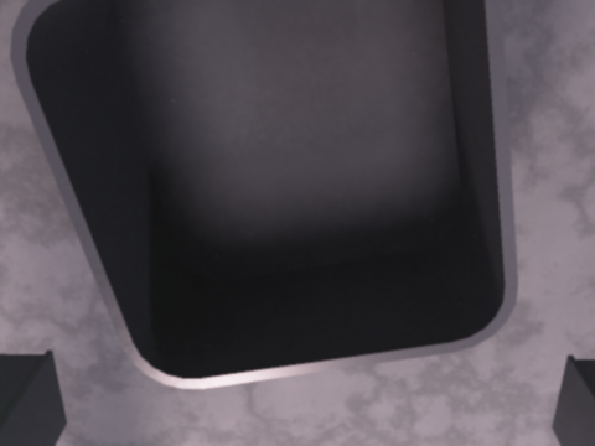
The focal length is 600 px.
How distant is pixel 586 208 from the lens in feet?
1.02

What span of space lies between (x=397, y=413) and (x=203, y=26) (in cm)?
25.3

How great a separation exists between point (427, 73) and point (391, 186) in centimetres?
5.9

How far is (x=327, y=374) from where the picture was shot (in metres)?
0.36

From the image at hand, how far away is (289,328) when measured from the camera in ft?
0.92

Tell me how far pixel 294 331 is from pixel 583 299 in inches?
6.76

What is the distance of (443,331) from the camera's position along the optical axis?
25.6 cm

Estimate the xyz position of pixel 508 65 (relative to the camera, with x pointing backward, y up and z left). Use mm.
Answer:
(-283, 75, -100)

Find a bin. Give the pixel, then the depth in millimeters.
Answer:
(280, 176), 309 millimeters

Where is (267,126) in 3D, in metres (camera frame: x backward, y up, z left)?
(-0.298, 0.047, 0.015)

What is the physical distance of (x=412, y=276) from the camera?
0.30 metres

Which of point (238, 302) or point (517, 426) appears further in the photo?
point (517, 426)

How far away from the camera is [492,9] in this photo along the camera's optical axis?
0.632 ft

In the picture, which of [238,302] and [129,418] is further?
[129,418]

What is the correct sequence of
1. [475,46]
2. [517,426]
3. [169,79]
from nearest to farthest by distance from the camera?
[475,46] < [169,79] < [517,426]

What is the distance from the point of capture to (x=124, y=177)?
27.6 cm

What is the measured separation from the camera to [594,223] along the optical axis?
0.32 metres

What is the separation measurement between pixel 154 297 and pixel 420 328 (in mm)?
124
